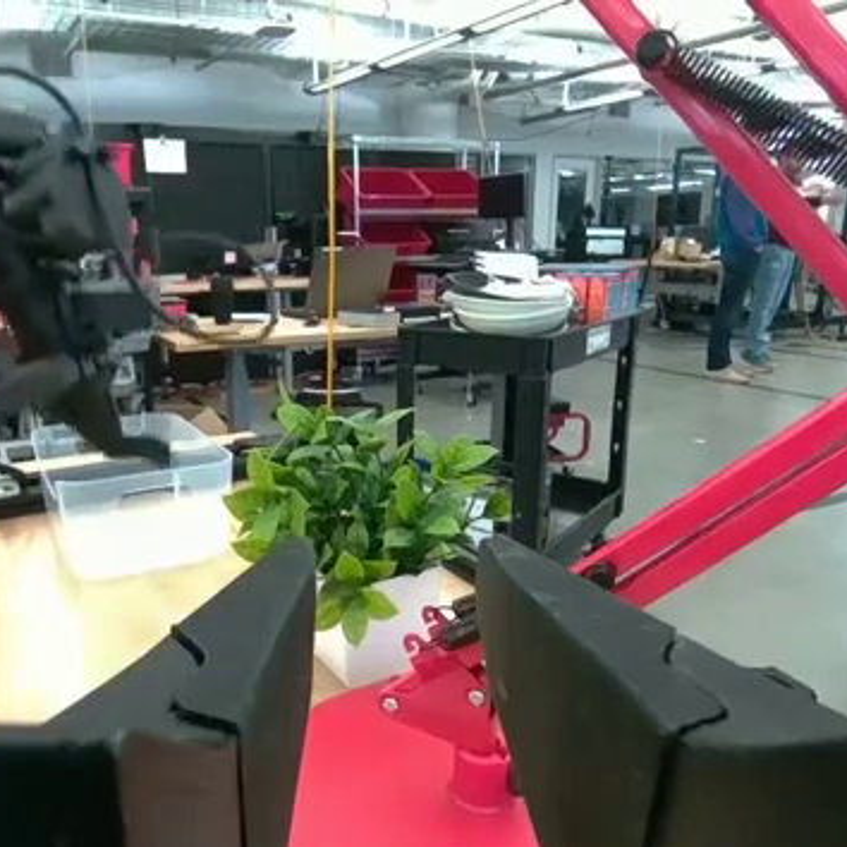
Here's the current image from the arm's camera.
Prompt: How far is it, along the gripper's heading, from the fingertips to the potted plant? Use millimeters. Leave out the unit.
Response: 265

